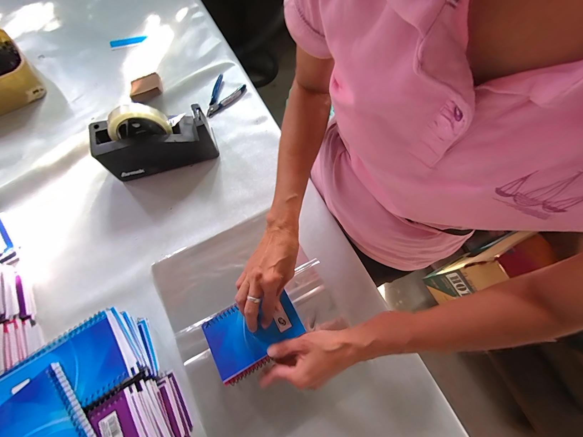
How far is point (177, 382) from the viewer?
0.385 m

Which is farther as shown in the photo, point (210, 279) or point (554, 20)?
point (210, 279)

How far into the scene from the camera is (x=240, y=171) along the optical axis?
52.9 centimetres

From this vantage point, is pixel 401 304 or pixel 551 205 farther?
pixel 401 304

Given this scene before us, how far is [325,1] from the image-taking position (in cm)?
20.0

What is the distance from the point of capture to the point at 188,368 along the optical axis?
39.2 cm

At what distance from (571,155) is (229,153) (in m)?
0.510

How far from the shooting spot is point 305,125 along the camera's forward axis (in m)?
0.359

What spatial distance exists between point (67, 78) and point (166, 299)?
610 mm

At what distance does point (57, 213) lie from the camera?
487 millimetres

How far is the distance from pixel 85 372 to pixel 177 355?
0.401 ft

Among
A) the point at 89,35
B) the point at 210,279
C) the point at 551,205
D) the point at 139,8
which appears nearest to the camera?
the point at 551,205

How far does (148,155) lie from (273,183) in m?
0.241

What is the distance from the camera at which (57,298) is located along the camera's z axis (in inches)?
16.71

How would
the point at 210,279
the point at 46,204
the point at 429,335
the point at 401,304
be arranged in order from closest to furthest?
the point at 429,335 → the point at 210,279 → the point at 46,204 → the point at 401,304

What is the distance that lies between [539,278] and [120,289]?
23.10 inches

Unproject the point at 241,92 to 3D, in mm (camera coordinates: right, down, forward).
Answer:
(-122, -305, 605)

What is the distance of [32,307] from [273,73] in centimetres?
196.4

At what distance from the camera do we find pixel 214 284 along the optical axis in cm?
43.6

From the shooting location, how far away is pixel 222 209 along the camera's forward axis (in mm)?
494

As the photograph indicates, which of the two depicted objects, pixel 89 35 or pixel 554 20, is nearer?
pixel 554 20

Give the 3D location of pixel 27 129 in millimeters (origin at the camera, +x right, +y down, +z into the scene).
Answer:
(-590, -199, 559)

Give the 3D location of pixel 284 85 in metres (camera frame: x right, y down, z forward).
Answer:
(-0.054, -0.973, 1.832)
